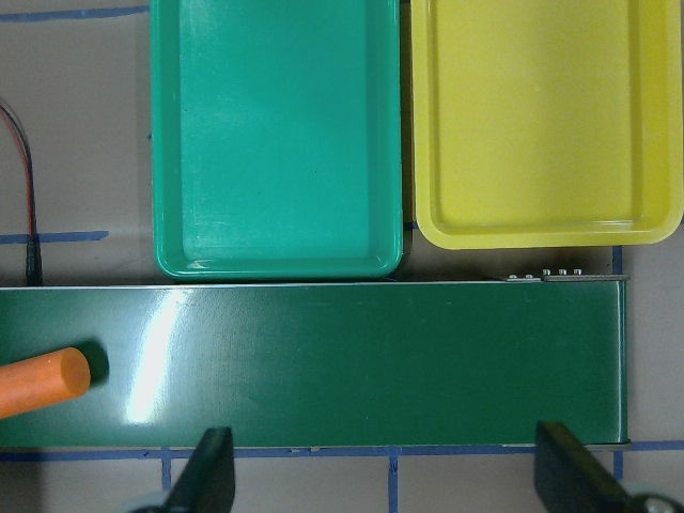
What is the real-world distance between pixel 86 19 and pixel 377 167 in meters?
0.349

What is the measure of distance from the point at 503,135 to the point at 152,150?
14.24 inches

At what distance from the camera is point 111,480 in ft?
1.762

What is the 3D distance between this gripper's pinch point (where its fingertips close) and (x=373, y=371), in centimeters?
30.2

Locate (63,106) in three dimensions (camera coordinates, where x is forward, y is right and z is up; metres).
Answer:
(0.530, -0.300, 0.161)

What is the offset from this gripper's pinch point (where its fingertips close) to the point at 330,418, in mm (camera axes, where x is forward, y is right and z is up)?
(299, -24, -92)

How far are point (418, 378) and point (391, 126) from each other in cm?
24.9

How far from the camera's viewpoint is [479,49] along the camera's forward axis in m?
0.514

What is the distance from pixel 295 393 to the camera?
0.460 meters

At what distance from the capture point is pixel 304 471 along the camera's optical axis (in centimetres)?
53.0

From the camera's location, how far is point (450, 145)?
1.697ft

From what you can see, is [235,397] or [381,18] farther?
[381,18]

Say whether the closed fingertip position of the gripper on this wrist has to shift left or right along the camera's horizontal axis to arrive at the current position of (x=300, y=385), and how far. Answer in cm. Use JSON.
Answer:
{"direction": "left", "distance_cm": 5.2}

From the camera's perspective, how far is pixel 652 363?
0.519m

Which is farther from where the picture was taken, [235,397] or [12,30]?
[12,30]

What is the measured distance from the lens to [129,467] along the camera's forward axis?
1.759ft

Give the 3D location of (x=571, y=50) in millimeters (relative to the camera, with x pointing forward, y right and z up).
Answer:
(512, 234, 213)

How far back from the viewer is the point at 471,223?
519 mm

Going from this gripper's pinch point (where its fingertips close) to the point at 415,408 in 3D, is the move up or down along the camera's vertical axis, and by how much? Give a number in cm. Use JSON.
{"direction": "down", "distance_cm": 8.2}

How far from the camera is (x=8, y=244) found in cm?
53.6

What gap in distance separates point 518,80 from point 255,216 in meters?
0.308

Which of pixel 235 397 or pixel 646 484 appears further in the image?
pixel 646 484

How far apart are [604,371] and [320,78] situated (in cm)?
39.8

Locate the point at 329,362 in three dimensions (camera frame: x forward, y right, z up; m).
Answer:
(0.459, -0.013, -0.098)

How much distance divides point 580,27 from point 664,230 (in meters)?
0.223
